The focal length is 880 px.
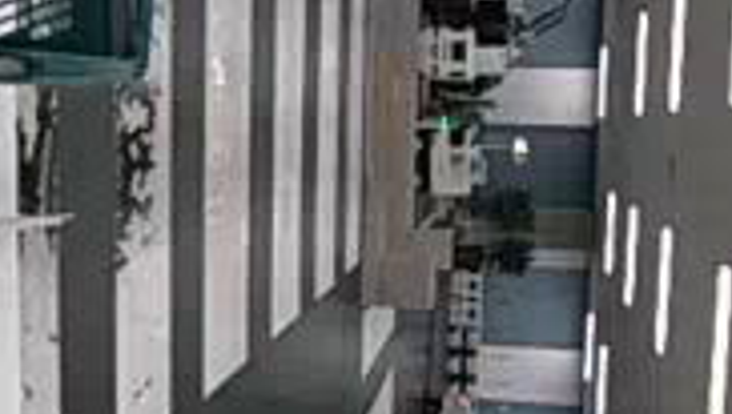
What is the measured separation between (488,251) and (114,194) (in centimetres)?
1229.9

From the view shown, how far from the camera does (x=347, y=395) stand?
639.6 cm

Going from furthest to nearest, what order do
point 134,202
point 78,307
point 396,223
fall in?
1. point 396,223
2. point 134,202
3. point 78,307

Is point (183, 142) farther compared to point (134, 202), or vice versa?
point (183, 142)

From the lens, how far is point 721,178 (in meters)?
6.64

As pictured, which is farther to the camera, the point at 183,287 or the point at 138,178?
the point at 183,287

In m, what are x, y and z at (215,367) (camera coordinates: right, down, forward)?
(-0.594, 0.635, 3.431)

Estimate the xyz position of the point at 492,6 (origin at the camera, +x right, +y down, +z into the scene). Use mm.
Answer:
(1416, -2254, 9792)

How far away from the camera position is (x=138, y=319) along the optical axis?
2.69m

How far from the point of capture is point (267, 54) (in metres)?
3.97

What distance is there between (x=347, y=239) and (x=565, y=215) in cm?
857.8

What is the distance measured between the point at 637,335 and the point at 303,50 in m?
6.66

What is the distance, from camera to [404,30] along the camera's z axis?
7521 millimetres

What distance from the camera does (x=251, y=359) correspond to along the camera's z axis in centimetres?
393.3

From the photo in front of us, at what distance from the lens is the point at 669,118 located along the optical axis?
879.7 centimetres

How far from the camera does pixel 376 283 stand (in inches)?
272.30

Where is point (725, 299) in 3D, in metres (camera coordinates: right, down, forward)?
(2.568, 0.663, 6.235)

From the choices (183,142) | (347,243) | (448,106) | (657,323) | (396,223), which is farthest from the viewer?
(448,106)

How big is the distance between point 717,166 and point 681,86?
1.75 meters

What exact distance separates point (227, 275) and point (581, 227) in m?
11.20

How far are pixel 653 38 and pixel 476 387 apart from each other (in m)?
6.97

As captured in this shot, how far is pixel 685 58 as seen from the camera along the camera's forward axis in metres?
8.08

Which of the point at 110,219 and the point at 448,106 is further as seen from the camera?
the point at 448,106
